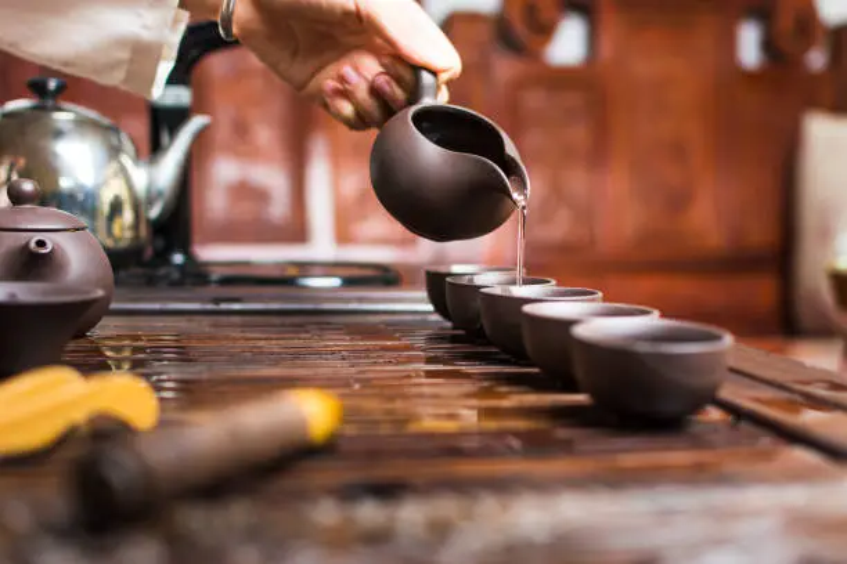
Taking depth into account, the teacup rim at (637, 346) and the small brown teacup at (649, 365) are 0.9 cm apart.
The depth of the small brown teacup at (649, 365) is 50.5 cm.
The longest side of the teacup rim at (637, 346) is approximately 6.7 cm.
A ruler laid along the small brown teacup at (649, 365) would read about 5.9 cm.
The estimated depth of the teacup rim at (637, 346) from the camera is 50.9 cm.
